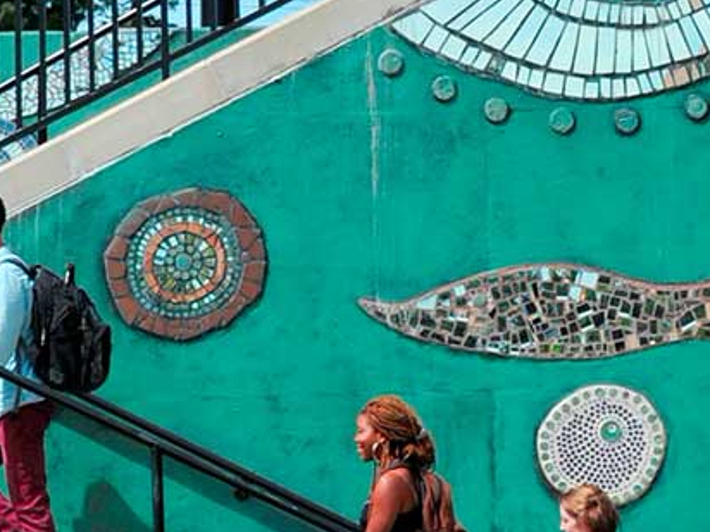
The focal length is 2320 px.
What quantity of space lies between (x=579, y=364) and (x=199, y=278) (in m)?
1.59

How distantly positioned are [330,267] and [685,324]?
4.80 feet

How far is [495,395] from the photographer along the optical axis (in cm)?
967

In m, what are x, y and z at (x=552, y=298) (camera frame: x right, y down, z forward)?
(0.80, 0.13, 9.72)

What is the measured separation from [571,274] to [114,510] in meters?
2.12

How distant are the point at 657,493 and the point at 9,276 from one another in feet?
9.63

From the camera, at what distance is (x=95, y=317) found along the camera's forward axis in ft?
28.7

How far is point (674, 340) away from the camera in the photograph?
974 centimetres

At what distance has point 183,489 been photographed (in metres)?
9.34

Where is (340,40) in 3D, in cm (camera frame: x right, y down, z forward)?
(-6, -94, 974)

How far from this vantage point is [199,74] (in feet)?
31.5

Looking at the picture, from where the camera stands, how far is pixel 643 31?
9806 mm

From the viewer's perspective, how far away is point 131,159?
31.4 feet

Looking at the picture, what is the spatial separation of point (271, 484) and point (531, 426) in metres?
1.25

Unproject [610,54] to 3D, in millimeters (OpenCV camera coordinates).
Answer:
(1047, -875, 9805)

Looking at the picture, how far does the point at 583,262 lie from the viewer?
32.0ft

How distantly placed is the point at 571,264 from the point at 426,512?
1.89 metres

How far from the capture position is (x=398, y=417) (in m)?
7.88
